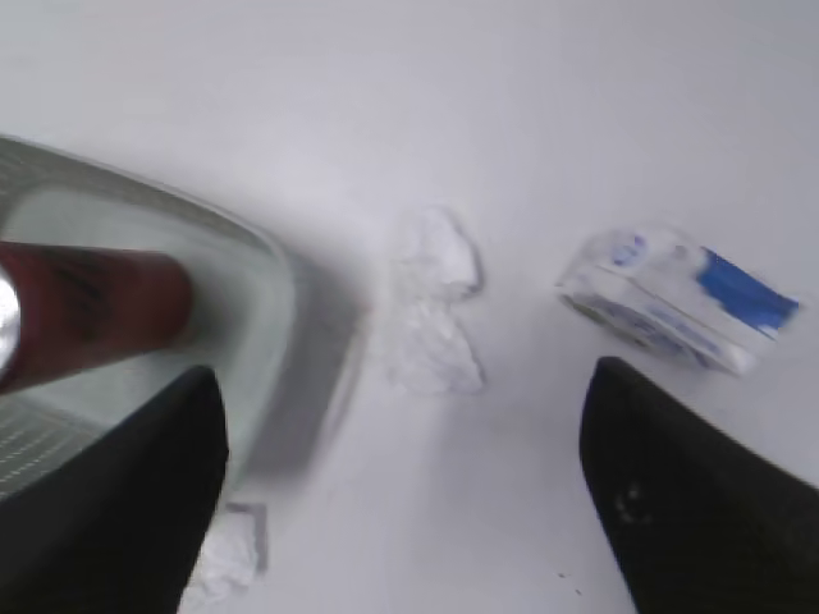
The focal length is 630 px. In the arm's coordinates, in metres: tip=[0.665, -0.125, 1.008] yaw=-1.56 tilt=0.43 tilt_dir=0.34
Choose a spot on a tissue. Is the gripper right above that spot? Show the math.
Tissue: at (433, 307)
Where the gripper would land: (457, 323)
Gap right in the picture ≈ -0.013 m
Gap up in the picture ≈ 0.009 m
Picture right, in the arm's axes = (cos(yaw), sin(yaw)) = (cos(-1.56), sin(-1.56)) = (0.011, -1.000)
Picture up, in the arm's axes = (-sin(yaw), cos(yaw)) = (1.000, 0.011)
Move = gap right · picture right + gap up · picture up = -0.013 · (0.011, -1.000) + 0.009 · (1.000, 0.011) = (0.009, 0.013) m
Target = tip + move = (0.665, -0.125) + (0.009, 0.013) = (0.674, -0.112) m
Distance to move = √(0.009² + 0.013²) = 0.016 m
Lined up (within 0.02 m)? 0.016 < 0.02, so yes
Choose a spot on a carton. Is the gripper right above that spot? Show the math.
Carton: at (678, 301)
Where the gripper would land: (457, 323)
Gap right in the picture ≈ 0.086 m
Gap up in the picture ≈ 0.016 m
Picture right, in the arm's axes = (cos(yaw), sin(yaw)) = (cos(-1.56), sin(-1.56)) = (0.011, -1.000)
Picture up, in the arm's axes = (-sin(yaw), cos(yaw)) = (1.000, 0.011)
Move = gap right · picture right + gap up · picture up = 0.086 · (0.011, -1.000) + 0.016 · (1.000, 0.011) = (0.017, -0.086) m
Target = tip + move = (0.665, -0.125) + (0.017, -0.086) = (0.682, -0.211) m
Distance to move = √(0.017² + (-0.086)²) = 0.088 m
Lined up (within 0.02 m)? 0.088 ≥ 0.02, so no
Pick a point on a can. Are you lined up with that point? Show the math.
Can: at (90, 315)
Where the gripper would land: (457, 323)
Gap right in the picture ≈ -0.137 m
Gap up in the picture ≈ 0.011 m
Picture right, in the arm's axes = (cos(yaw), sin(yaw)) = (cos(-1.56), sin(-1.56)) = (0.011, -1.000)
Picture up, in the arm's axes = (-sin(yaw), cos(yaw)) = (1.000, 0.011)
Move = gap right · picture right + gap up · picture up = -0.137 · (0.011, -1.000) + 0.011 · (1.000, 0.011) = (0.009, 0.137) m
Target = tip + move = (0.665, -0.125) + (0.009, 0.137) = (0.674, 0.012) m
Distance to move = √(0.009² + 0.137²) = 0.137 m
Lined up (within 0.02 m)? 0.137 ≥ 0.02, so no
